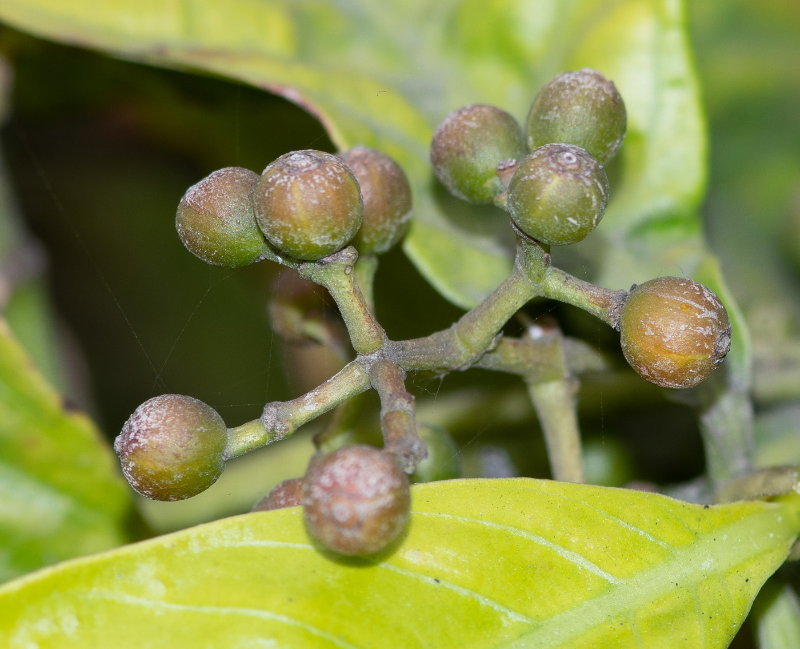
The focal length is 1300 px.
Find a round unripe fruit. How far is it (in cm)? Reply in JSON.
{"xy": [674, 331], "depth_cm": 7.0}
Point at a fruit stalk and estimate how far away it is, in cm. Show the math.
Pixel: (546, 394)
Endpoints: (522, 337), (582, 481)
Apparent span = sqrt((582 - 522)^2 + (481 - 337)^2) = 156 px
True span ≈ 1.0 cm
Depth = focal length * true span / apparent span = 1300 * 1.0 / 156 = 8.3 cm
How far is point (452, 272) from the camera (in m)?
0.098
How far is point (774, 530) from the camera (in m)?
0.081
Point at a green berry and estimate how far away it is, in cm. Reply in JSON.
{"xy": [172, 448], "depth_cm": 7.1}
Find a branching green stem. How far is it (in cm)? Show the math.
Pixel: (442, 357)
Endpoints: (230, 430), (614, 325)
Apparent span = sqrt((614 - 230)^2 + (430 - 325)^2) = 398 px
True span ≈ 2.3 cm
Depth = focal length * true span / apparent span = 1300 * 2.3 / 398 = 7.5 cm
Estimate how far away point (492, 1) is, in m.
0.105
